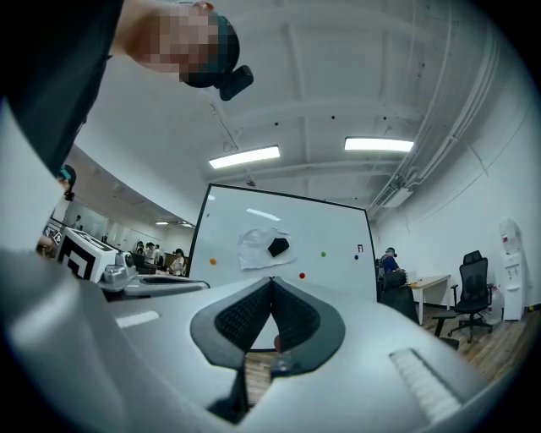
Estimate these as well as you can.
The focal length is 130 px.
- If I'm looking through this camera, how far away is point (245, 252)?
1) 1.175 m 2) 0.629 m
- 2)
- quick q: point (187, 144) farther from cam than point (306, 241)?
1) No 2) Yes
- 2)
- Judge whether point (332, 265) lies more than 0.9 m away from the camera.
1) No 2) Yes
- 1)
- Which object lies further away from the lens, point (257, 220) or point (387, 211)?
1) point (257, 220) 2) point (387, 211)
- 2)
